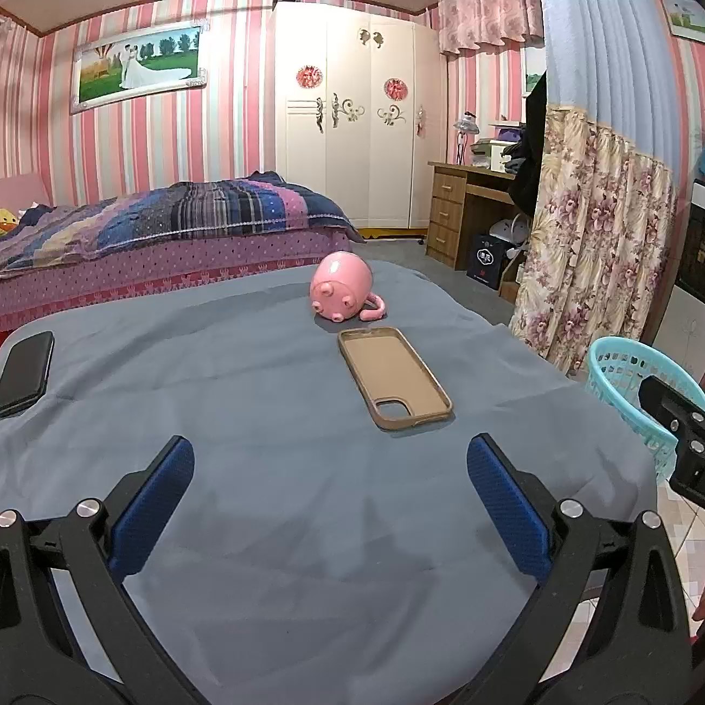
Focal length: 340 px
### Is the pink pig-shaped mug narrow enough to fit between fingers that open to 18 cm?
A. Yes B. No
A

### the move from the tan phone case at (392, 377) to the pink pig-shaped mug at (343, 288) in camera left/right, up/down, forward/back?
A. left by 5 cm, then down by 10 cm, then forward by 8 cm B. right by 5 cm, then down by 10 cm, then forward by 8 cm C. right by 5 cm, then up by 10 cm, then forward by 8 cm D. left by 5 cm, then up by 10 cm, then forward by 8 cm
D

